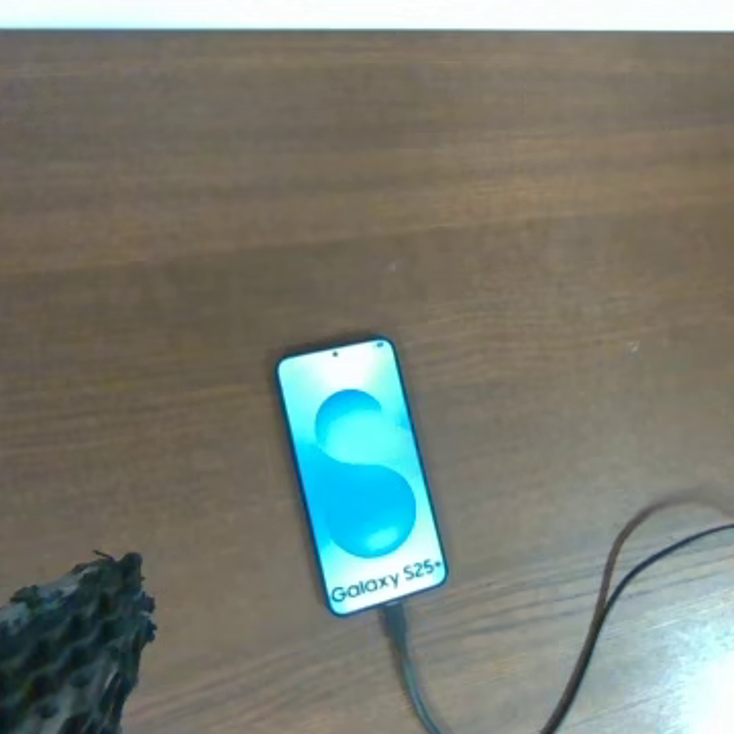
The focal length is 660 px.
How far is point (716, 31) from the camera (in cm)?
55.7
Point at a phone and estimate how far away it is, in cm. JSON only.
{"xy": [372, 520], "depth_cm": 40.2}
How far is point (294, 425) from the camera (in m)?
0.398
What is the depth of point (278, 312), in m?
0.413
